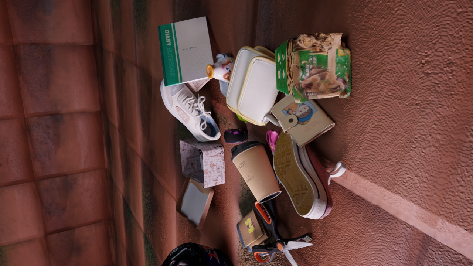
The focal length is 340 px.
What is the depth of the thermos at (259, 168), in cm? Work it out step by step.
Edges: (243, 142), (266, 201)
True span parallel to the image plane ≈ 15.3 cm
Span in pixels = √((266 - 243)² + (201 - 142)²) = 63 px
Distance = focal length · true span / span in pixels = 340 · 15.3 / 63 = 82.6 cm
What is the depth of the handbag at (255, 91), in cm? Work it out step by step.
Edges: (250, 46), (253, 124)
True span parallel to the image plane ≈ 17.7 cm
Span in pixels = √((253 - 250)² + (124 - 46)²) = 78 px
Distance = focal length · true span / span in pixels = 340 · 17.7 / 78 = 77.2 cm
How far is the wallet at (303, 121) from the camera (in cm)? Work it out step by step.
Edges: (282, 98), (317, 137)
True span parallel to the image plane ≈ 10.5 cm
Span in pixels = √((317 - 282)² + (137 - 98)²) = 52 px
Distance = focal length · true span / span in pixels = 340 · 10.5 / 52 = 68.7 cm
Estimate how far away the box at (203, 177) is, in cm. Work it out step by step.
Edges: (203, 142), (198, 228)
True span parallel to the image plane ≈ 28.1 cm
Span in pixels = √((203 - 198)² + (228 - 142)²) = 86 px
Distance = focal length · true span / span in pixels = 340 · 28.1 / 86 = 111.1 cm
